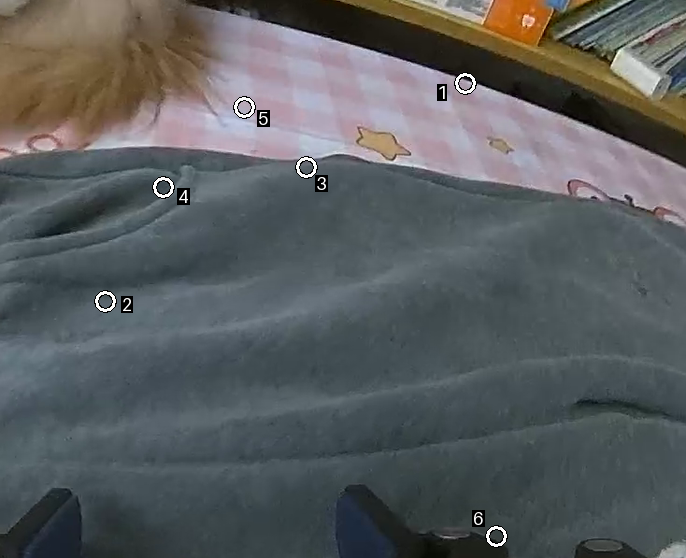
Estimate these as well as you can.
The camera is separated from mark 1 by 54.5 cm.
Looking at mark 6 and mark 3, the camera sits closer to mark 6.
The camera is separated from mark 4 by 27.7 cm.
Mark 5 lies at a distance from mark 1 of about 22.9 cm.
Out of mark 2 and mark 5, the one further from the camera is mark 5.
